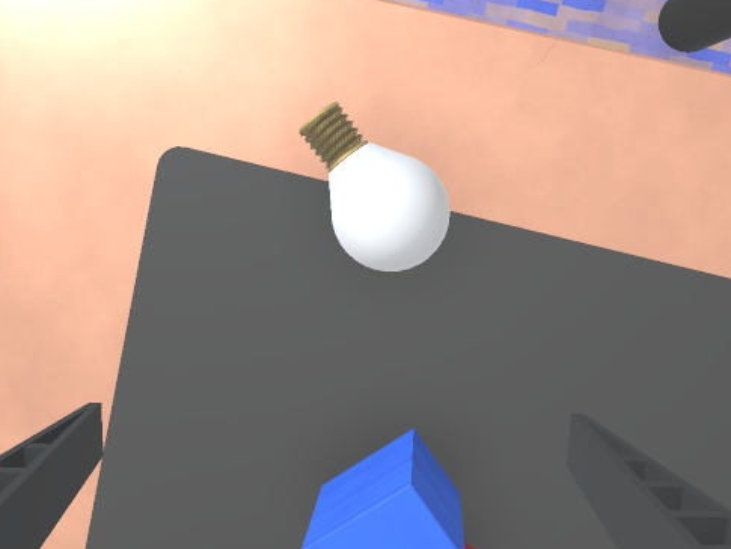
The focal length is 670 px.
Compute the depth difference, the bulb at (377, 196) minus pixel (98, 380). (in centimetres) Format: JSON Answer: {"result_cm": -9.2}
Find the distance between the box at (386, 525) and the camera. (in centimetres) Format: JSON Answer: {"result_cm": 32.3}
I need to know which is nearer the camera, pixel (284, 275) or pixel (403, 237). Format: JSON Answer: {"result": "pixel (403, 237)"}
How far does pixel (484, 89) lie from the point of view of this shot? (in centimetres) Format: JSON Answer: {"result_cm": 34.9}
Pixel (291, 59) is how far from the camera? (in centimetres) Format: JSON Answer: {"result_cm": 35.5}
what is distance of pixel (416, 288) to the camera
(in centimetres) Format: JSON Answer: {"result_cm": 37.0}
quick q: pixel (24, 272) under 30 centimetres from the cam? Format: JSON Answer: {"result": false}
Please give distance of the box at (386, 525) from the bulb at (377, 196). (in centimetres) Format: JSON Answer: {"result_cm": 15.6}
